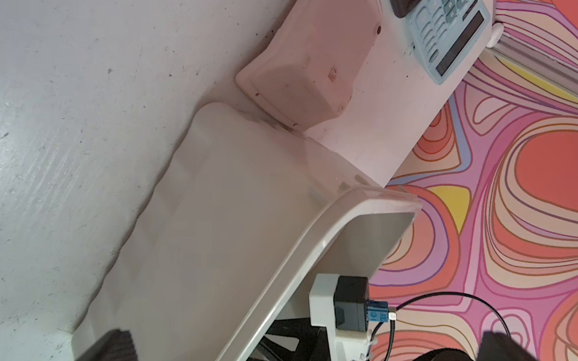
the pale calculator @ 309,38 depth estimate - 0.244m
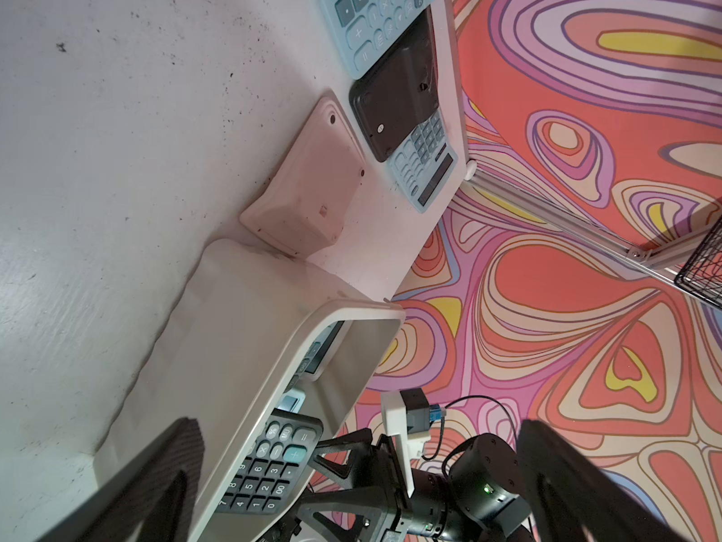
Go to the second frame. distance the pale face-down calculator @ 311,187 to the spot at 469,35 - 0.354m
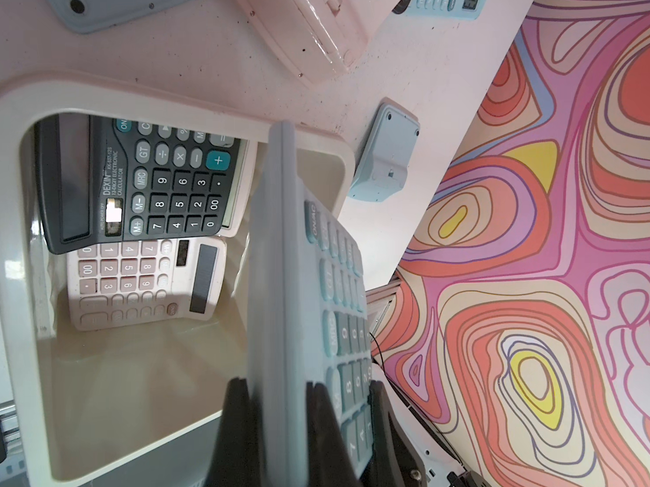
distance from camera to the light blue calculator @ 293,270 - 0.084m
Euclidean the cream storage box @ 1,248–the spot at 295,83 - 0.290m
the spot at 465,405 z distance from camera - 0.781m
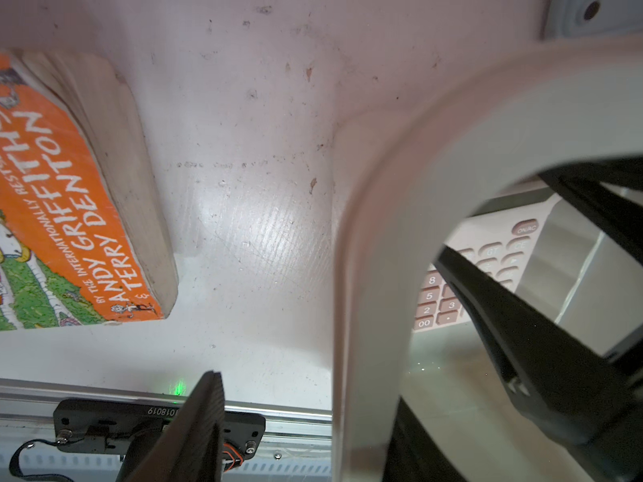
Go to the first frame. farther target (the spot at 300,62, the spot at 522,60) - the spot at 522,60
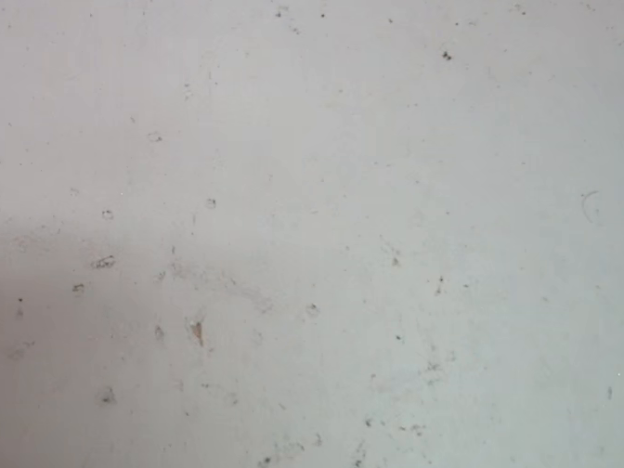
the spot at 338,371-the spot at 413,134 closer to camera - the spot at 338,371
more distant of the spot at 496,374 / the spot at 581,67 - the spot at 581,67
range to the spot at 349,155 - 0.244m
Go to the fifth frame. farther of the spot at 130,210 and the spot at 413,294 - the spot at 413,294
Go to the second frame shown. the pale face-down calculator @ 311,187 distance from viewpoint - 0.302m
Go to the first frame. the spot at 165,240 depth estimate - 0.246m
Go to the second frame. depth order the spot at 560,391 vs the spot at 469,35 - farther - the spot at 560,391
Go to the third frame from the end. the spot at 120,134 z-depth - 0.209m
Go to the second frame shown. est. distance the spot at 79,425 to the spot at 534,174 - 0.812m
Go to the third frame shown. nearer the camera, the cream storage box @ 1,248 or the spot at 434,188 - the cream storage box @ 1,248
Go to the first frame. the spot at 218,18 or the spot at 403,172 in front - the spot at 218,18
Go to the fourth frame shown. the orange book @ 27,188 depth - 0.106m
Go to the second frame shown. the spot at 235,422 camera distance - 0.210m
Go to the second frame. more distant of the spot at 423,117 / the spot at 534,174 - the spot at 534,174
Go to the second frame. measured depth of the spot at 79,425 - 0.275m
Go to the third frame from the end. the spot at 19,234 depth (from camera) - 0.120m
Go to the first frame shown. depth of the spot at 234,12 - 0.225m
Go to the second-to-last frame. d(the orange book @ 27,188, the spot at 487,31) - 0.242m
